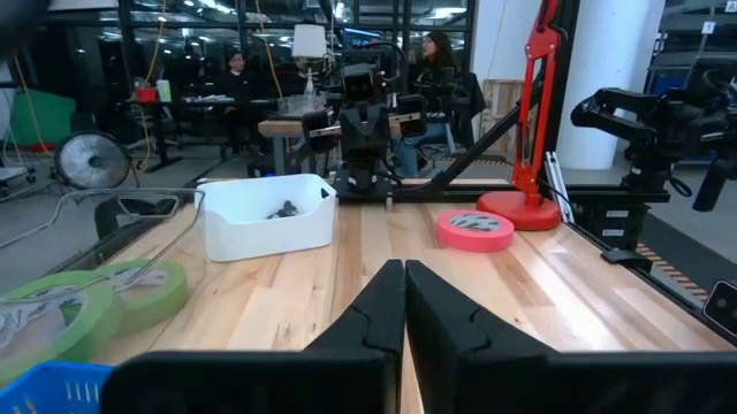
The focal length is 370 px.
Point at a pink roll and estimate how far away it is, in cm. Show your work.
Position in the image: (475, 230)
Endpoints: (437, 225), (512, 236)
Size in the image = √((512 - 437)² + (236 - 225)²) = 76 px
True size ≈ 11.3 cm
Depth = focal length · true size / size in the image = 370 · 11.3 / 76 = 55.0 cm
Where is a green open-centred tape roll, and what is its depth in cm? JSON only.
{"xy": [62, 327], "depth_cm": 33.2}
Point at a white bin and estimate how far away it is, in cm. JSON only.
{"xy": [244, 236], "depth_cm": 50.9}
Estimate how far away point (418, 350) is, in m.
0.087
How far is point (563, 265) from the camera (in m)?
0.520
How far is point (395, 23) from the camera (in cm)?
423.1
